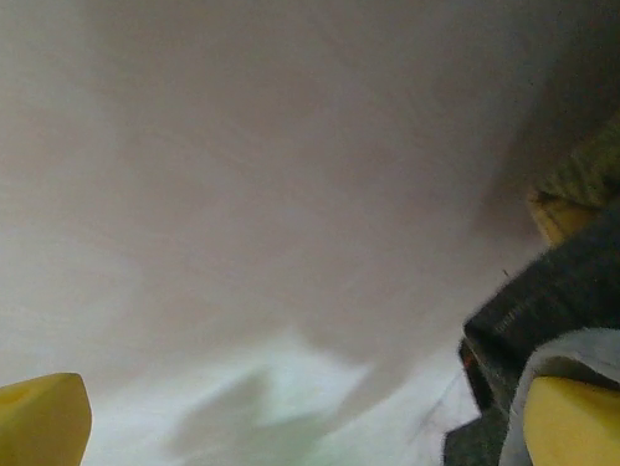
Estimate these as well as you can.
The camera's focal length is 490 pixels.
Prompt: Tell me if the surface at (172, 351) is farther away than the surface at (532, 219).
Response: No.

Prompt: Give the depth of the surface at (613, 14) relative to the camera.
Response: About 17.5 cm.

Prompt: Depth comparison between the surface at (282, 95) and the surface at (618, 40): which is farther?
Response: The surface at (618, 40).

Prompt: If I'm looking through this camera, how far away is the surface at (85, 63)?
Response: Close to 11.4 cm.

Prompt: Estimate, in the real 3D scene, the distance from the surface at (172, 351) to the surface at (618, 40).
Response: 22.4 cm

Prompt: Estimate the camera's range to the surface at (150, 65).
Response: It's roughly 12.1 cm from the lens.

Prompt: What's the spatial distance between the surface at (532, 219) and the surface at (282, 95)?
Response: Roughly 18.2 cm in a straight line.

